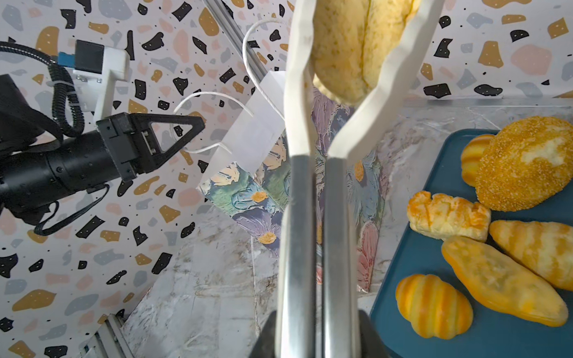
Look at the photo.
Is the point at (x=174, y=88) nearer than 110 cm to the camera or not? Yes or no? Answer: yes
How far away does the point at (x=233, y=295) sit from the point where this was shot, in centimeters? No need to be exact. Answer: about 57 cm
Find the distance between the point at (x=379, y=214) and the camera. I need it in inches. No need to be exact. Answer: about 19 in
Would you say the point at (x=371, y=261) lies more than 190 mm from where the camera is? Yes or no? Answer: yes
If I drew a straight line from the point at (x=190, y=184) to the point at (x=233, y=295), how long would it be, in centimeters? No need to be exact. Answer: about 38 cm
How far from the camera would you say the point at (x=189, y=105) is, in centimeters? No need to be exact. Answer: about 80 cm
